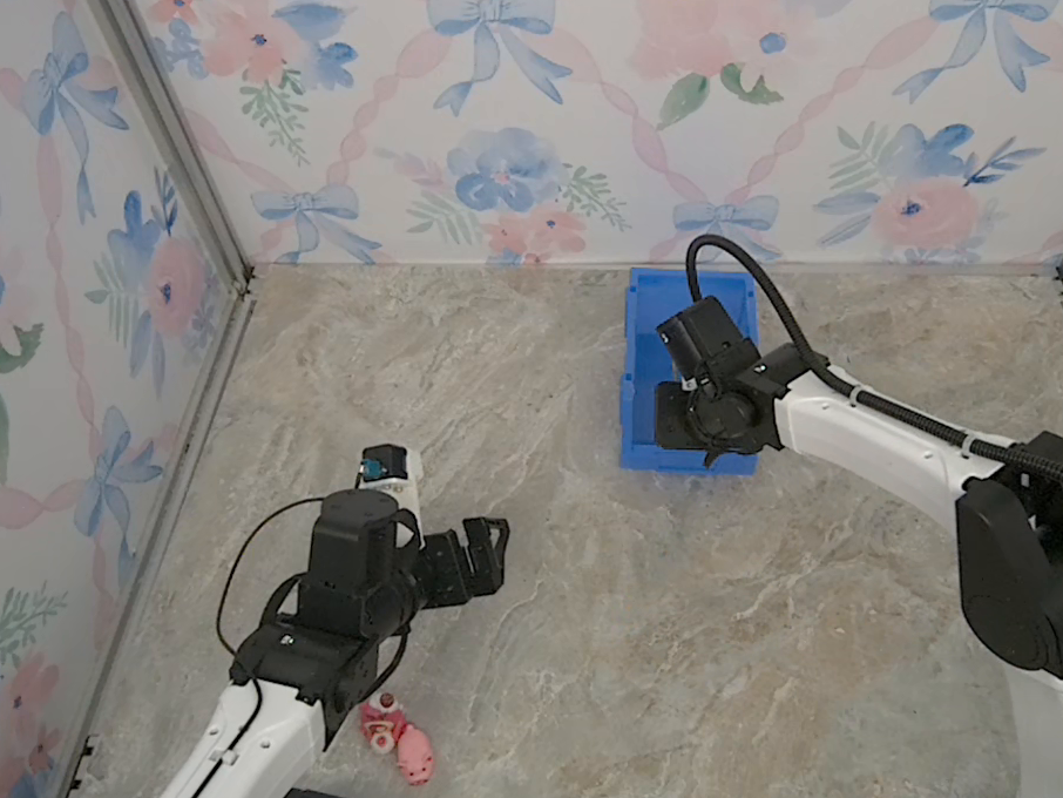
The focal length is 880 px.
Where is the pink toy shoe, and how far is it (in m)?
(381, 722), 0.806 m
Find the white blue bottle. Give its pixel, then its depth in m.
(387, 467), 0.743 m
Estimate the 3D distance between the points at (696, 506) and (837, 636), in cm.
20.3
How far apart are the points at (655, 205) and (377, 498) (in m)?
0.644
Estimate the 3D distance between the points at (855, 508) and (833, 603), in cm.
12.1
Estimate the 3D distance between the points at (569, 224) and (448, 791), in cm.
71.3
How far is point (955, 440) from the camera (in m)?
0.586
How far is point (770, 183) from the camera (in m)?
1.152
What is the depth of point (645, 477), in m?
1.018
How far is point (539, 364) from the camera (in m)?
1.128
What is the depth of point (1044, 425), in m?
1.062
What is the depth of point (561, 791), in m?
0.812
